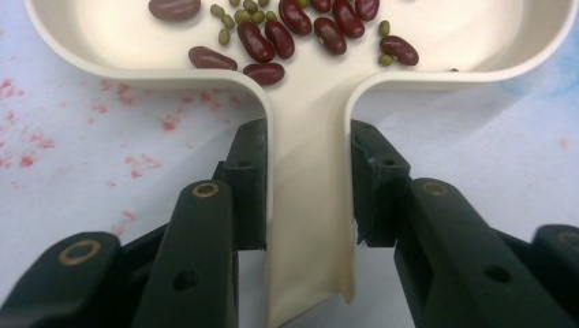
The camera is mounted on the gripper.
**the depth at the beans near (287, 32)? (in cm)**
9.8cm

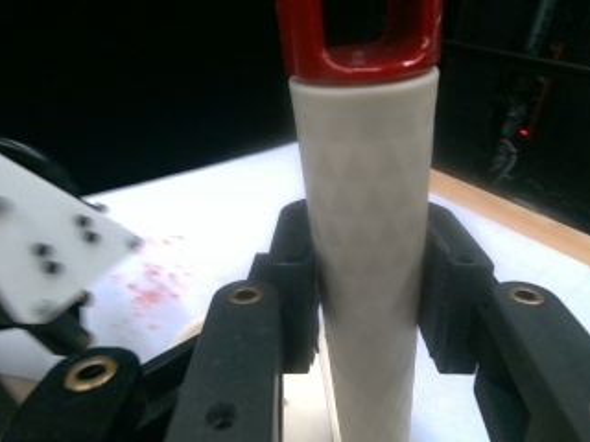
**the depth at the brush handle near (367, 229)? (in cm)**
7.5cm

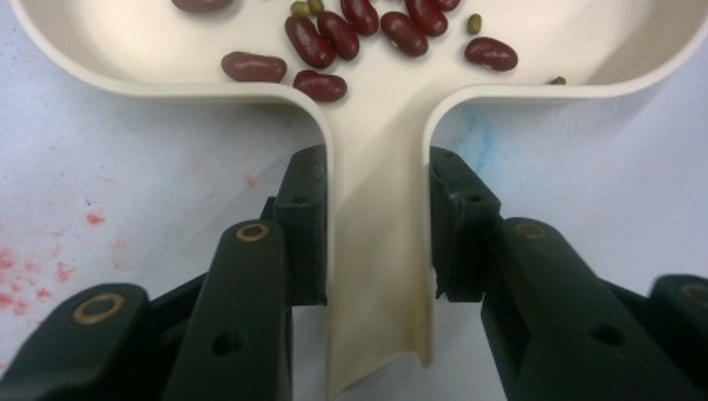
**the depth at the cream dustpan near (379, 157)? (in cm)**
10.1cm

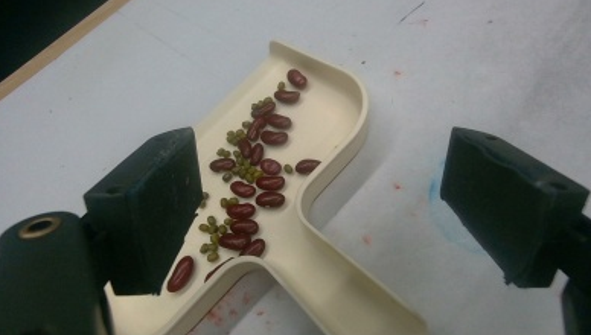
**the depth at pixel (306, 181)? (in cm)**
15.3cm

